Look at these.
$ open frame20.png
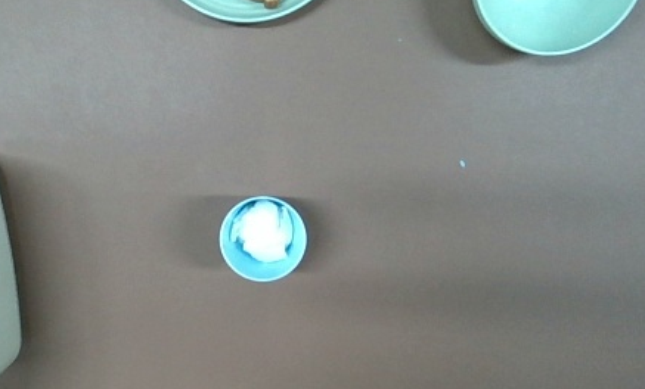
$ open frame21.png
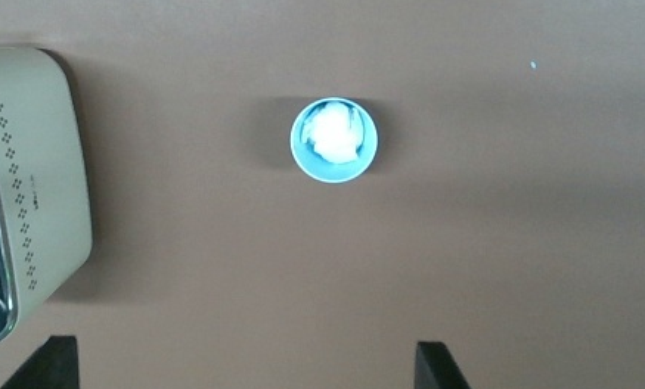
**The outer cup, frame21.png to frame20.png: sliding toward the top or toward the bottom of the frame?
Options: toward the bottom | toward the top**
toward the bottom

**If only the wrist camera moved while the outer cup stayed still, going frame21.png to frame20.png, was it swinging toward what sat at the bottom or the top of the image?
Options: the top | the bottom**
the top

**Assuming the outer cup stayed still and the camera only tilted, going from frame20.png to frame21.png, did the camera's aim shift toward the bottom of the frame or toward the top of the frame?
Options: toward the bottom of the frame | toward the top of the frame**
toward the bottom of the frame

